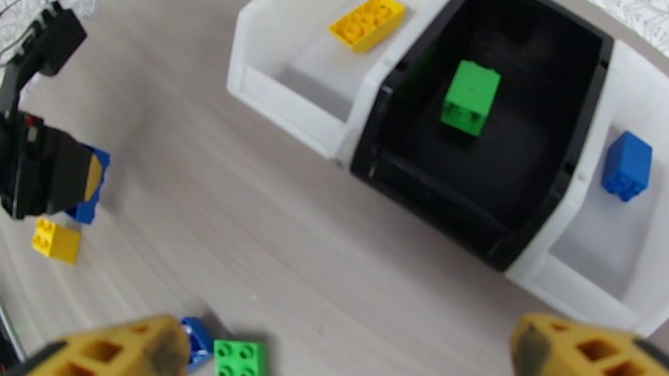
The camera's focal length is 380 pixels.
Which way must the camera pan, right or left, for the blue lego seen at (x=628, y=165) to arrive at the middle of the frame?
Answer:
right
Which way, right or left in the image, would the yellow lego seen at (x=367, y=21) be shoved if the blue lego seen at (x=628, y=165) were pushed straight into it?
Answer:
left
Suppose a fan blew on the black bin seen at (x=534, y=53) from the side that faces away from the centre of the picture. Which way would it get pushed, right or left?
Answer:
left
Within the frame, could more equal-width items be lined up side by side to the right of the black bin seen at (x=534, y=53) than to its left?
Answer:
no
